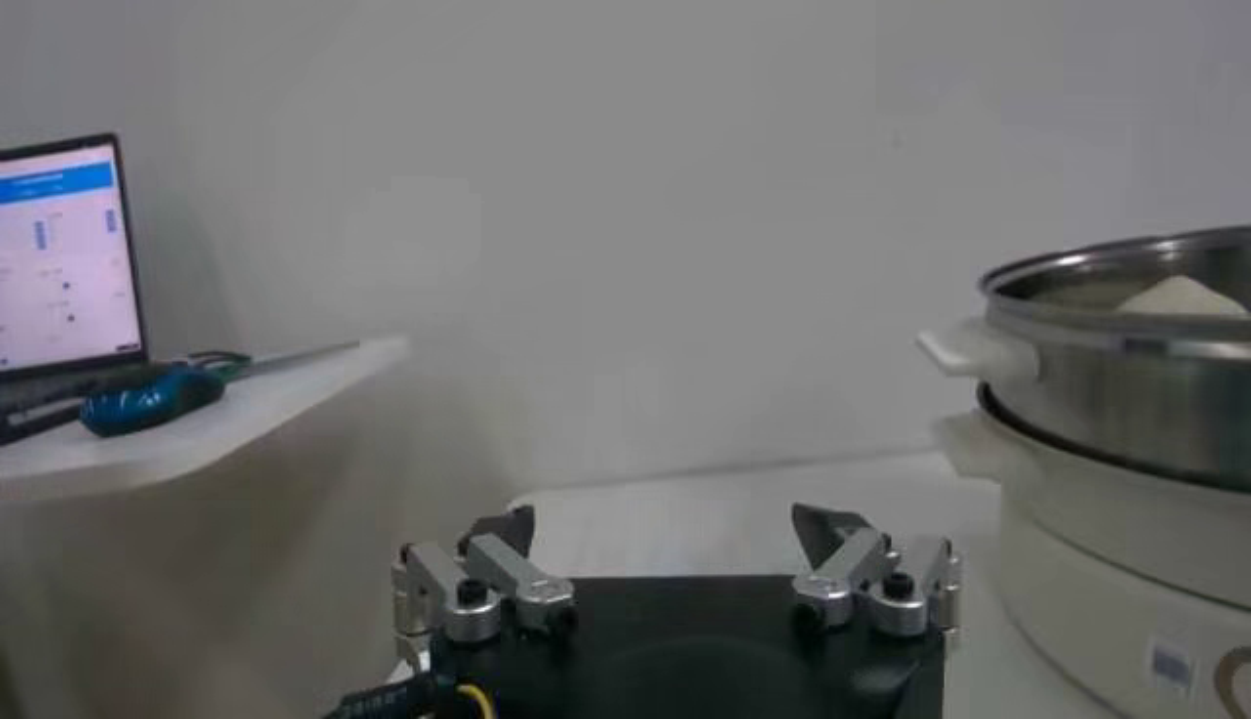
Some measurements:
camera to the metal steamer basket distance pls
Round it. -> 27 cm
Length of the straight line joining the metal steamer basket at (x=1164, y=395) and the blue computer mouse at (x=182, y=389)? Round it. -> 55 cm
